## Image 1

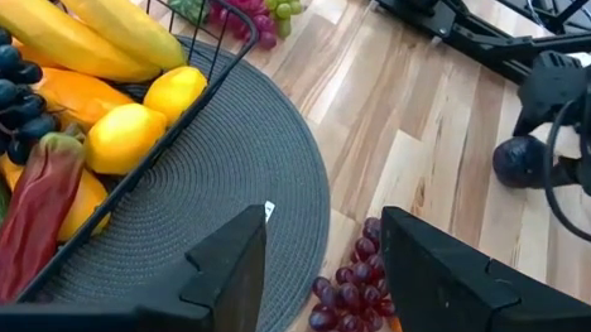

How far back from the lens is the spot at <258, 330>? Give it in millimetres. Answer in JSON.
{"value_mm": 344}
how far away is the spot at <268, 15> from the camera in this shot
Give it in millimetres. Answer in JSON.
{"value_mm": 475}
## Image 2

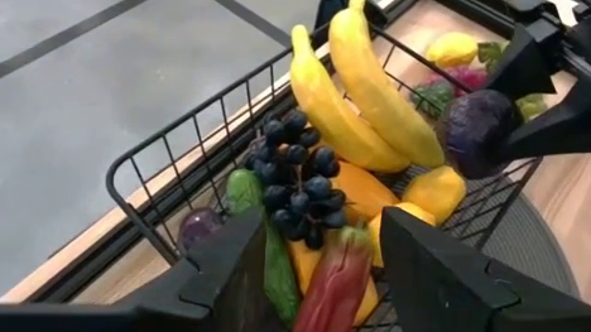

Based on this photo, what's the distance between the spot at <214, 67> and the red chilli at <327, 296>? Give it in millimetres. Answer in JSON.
{"value_mm": 1480}
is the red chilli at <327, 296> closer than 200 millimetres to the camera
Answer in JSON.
{"value": false}
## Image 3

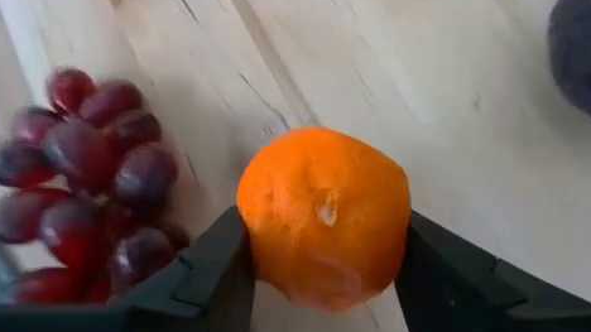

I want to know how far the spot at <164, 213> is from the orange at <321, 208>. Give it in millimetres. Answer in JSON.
{"value_mm": 79}
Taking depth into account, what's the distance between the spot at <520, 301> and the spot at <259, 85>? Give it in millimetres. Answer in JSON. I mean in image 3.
{"value_mm": 112}
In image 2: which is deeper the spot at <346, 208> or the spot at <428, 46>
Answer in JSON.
{"value": "spot at <428, 46>"}
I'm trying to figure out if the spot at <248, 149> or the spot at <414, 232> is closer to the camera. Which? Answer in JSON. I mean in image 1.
{"value": "spot at <414, 232>"}
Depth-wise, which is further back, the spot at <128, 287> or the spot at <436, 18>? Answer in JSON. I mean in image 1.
{"value": "spot at <436, 18>"}
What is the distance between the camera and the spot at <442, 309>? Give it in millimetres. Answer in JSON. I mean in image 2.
{"value_mm": 73}
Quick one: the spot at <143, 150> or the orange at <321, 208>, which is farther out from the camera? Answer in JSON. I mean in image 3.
{"value": "spot at <143, 150>"}
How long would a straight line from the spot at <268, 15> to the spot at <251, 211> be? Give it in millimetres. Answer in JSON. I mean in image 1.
{"value_mm": 419}
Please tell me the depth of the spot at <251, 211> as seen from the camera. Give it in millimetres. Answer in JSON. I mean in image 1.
{"value_mm": 101}
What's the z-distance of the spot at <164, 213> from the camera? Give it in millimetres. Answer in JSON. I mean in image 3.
{"value_mm": 143}
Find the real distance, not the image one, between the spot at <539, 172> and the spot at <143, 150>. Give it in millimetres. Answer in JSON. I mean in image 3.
{"value_mm": 127}
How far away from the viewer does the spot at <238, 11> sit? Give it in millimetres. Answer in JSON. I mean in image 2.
{"value_mm": 1843}
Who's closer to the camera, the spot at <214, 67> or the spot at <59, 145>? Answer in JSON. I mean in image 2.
{"value": "spot at <59, 145>"}
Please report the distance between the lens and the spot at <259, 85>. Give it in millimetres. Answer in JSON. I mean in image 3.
{"value_mm": 149}
